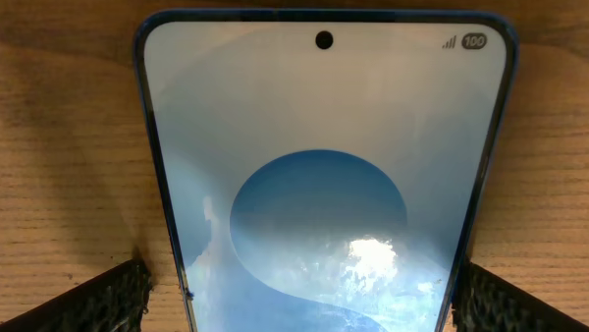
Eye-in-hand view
Going straight from the phone at (325, 187) to the surface at (542, 186) covers 6cm.
The phone at (325, 187) sits 8cm from the camera.
The surface at (433, 92) is at a depth of 7cm.
Looking through the camera, the surface at (542, 186) is about 8cm away.
Looking through the camera, the surface at (414, 117) is about 7cm away.
The depth of the surface at (400, 324) is 9cm.
From the viewpoint of this photo, the surface at (227, 223) is 8cm away.
